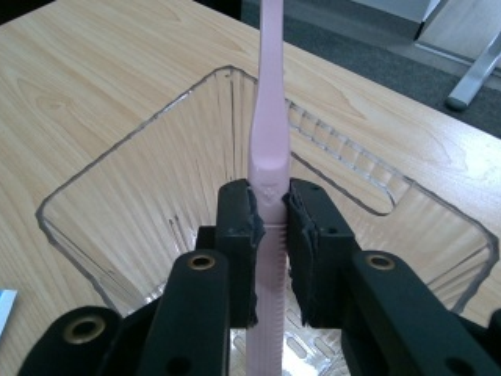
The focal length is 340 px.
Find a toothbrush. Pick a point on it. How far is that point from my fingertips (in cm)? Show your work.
Where the fingertips would meet: at (265, 207), depth ~ 11.2 cm
Toothbrush: at (270, 129), depth ~ 9.9 cm
Ahead = object depth - fingertip depth = 9.9 - 11.2 = -1.3 cm
Right of the fingertips ~ 0.0 cm
Down from the fingertips ~ -2.3 cm
Straight-line distance = sqrt(ahead**2 + right**2 + down**2) = sqrt((-1.3)**2 + 0.0**2 + (-2.3)**2) = 2.6 cm
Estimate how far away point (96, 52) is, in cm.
34.0
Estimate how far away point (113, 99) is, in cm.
29.9
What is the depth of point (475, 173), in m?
0.25
